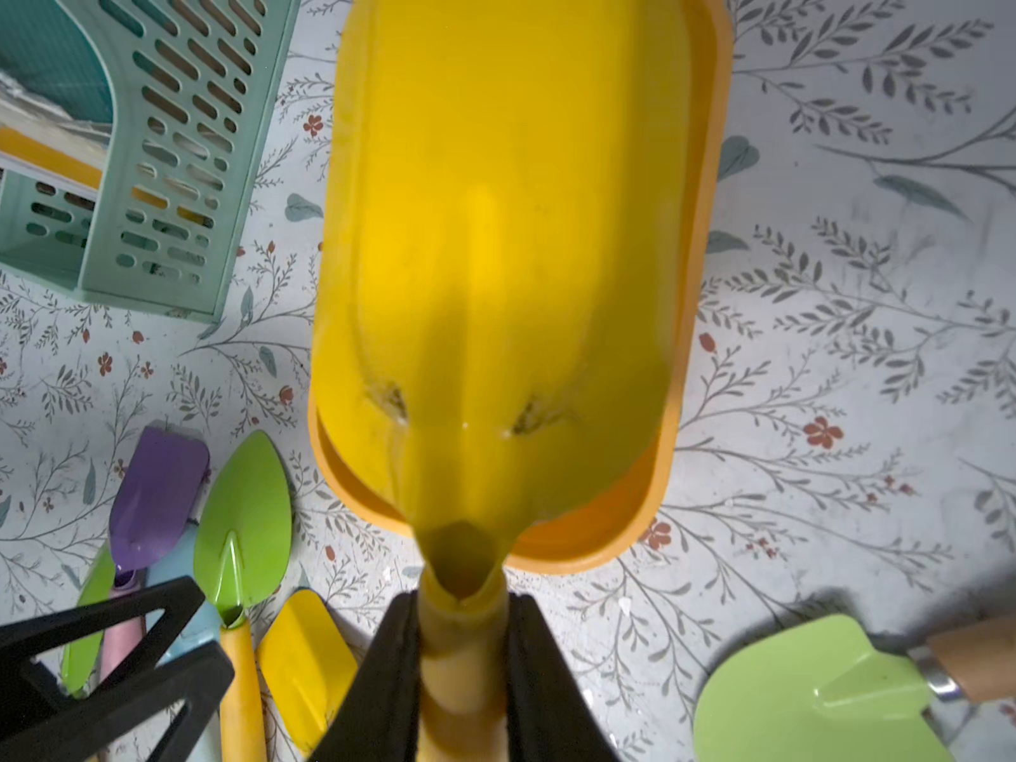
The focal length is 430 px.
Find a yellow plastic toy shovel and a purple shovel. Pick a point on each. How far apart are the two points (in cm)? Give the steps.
Yellow plastic toy shovel: pixel (307, 662), depth ≈ 25.4 cm
Purple shovel: pixel (154, 501), depth ≈ 30.1 cm
Gap across the image ≈ 14.6 cm
Depth gap = 30.1 - 25.4 = 4.7 cm
Distance = √(gap across the image² + depth gap²) = √(14.6² + 4.7²) = 15.3 cm
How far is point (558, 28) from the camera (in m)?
0.070
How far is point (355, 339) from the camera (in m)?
0.075
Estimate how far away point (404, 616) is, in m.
0.084
